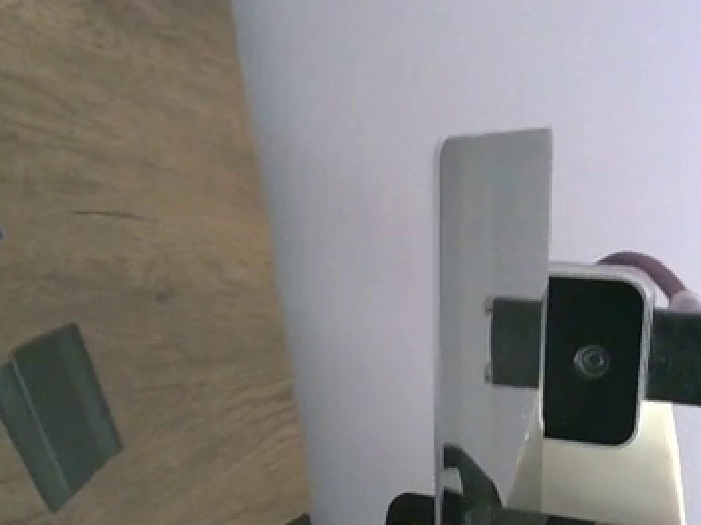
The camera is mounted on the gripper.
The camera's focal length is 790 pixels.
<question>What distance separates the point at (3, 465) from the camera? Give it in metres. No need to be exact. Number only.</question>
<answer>0.42</answer>
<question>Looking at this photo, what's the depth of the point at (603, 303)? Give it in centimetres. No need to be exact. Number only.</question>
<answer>18</answer>
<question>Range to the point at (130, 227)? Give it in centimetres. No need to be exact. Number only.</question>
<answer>56</answer>
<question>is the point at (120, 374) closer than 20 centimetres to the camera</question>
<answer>No</answer>
